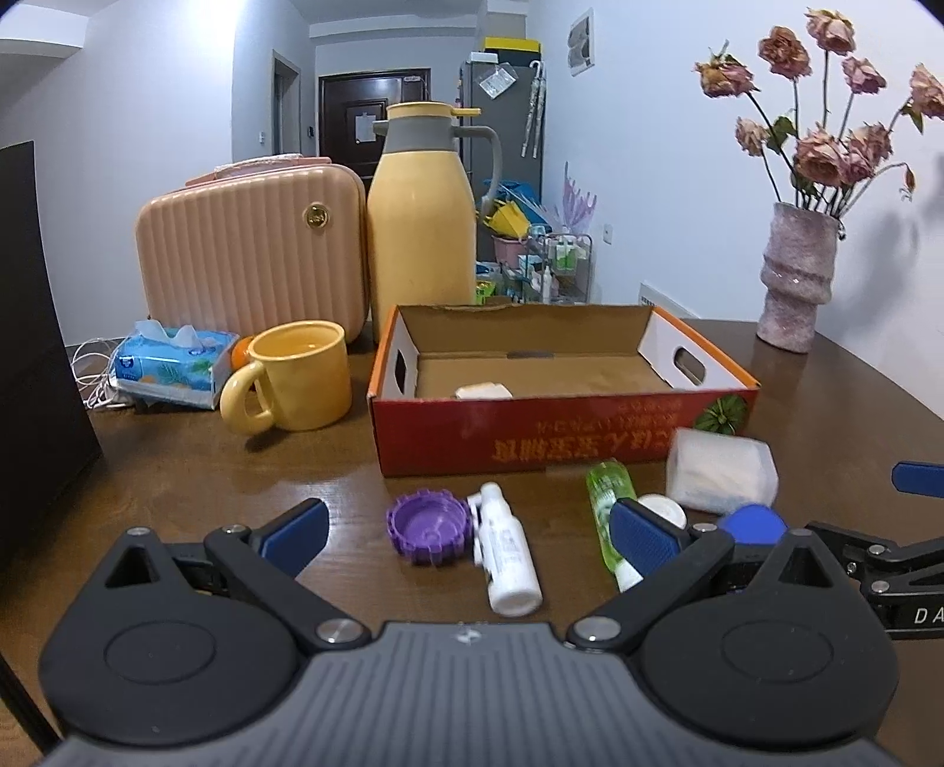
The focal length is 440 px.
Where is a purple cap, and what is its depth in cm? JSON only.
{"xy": [428, 525], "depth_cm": 28.3}
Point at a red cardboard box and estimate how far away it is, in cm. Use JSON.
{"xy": [601, 382], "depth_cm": 48.3}
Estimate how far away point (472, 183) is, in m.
2.778
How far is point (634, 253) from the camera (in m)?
1.613
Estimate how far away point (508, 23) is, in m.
2.679
